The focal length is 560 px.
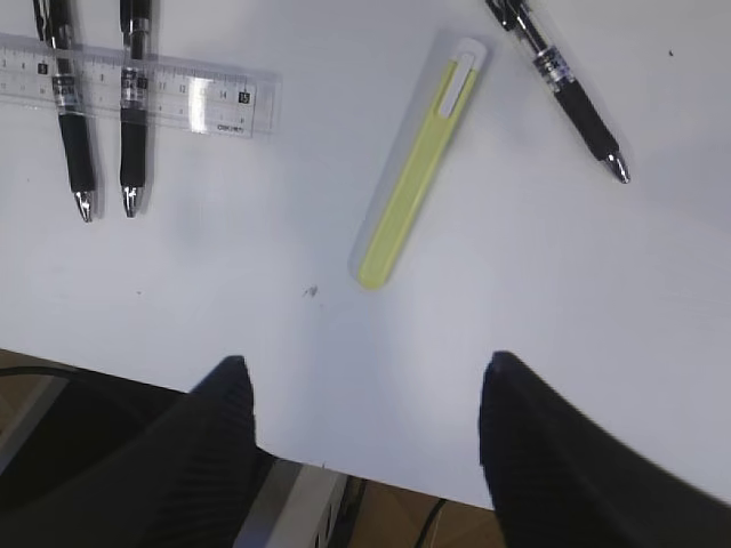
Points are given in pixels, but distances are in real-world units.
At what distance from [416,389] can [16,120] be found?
252 millimetres

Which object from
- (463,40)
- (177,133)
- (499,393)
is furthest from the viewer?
(177,133)

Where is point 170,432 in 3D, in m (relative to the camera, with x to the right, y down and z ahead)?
(-0.030, 0.027, 0.086)

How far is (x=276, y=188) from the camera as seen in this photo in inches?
11.30

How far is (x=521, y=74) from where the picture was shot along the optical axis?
26.7cm

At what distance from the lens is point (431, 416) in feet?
0.993

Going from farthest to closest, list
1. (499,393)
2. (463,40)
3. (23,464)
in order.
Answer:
1. (23,464)
2. (463,40)
3. (499,393)

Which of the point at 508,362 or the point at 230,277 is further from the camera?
the point at 230,277

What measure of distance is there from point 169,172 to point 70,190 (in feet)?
0.180

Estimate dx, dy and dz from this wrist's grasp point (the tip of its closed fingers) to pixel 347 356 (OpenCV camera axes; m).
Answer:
(-0.009, 0.031, 0.180)

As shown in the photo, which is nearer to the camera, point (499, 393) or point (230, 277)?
point (499, 393)

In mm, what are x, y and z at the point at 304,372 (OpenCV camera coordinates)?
(-34, 65, 305)

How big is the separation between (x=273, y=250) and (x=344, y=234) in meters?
0.038

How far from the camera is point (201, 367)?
1.014 feet

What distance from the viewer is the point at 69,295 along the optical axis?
30.8 cm

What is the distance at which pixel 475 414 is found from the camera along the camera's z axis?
0.300 meters

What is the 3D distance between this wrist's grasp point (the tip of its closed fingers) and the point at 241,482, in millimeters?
32

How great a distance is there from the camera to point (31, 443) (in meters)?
0.578

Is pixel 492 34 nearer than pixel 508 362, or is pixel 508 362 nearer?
pixel 508 362

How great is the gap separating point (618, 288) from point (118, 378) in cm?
27.8

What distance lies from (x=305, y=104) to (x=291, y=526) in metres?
0.609

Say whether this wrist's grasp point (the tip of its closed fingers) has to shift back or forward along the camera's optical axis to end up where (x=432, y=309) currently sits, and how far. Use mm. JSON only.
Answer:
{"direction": "forward", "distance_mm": 171}

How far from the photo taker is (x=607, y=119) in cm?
26.7

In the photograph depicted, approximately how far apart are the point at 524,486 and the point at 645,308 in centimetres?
22.0

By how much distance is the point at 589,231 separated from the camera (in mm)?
277

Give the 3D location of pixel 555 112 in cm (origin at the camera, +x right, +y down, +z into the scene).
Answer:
(9.0, -6.7, 26.9)

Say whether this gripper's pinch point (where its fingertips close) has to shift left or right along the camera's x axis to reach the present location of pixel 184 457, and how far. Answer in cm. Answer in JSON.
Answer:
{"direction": "left", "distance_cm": 2.5}
